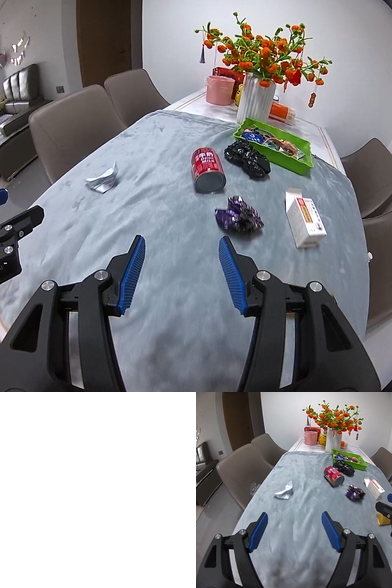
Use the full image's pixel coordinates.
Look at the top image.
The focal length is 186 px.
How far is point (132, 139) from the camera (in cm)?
51.7
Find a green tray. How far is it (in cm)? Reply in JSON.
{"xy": [299, 168], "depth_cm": 42.4}
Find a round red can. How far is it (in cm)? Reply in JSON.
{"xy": [208, 173], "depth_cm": 34.0}
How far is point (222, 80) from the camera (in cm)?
71.2
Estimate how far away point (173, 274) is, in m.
0.26
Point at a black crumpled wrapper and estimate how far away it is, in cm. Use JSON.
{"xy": [247, 159], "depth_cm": 39.9}
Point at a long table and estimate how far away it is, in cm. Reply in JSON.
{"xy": [329, 141], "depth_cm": 65.7}
